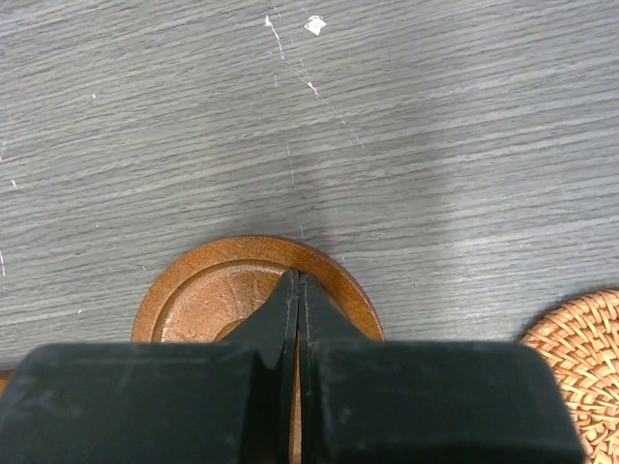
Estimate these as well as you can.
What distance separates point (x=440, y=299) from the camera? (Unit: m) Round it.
approx. 0.15 m
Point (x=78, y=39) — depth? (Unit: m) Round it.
approx. 0.16 m
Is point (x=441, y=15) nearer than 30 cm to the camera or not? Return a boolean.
true
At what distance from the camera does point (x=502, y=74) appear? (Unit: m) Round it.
approx. 0.14 m
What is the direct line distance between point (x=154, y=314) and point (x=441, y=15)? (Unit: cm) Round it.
approx. 16 cm
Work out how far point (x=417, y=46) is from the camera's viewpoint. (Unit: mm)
approx. 146 mm
